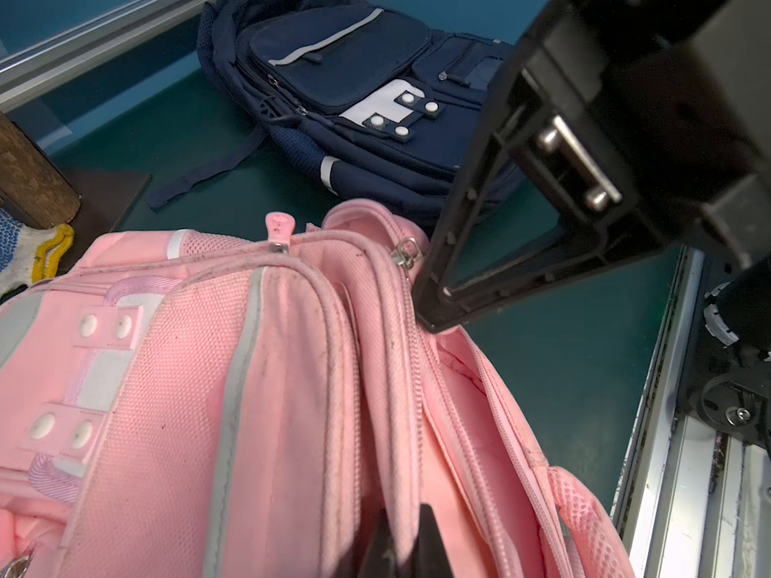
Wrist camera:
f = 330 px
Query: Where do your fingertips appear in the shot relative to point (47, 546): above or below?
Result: In the shot, the fingertips are above point (47, 546).
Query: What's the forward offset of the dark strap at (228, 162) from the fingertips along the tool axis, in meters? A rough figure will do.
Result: 0.34 m from the fingertips.
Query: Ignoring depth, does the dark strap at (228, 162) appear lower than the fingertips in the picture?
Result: No.
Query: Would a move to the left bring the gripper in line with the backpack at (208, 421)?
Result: yes
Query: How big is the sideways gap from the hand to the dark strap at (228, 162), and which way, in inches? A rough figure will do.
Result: Should be 8 in to the left.
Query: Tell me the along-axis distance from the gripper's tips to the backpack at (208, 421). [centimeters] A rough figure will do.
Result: That'd be 4 cm.
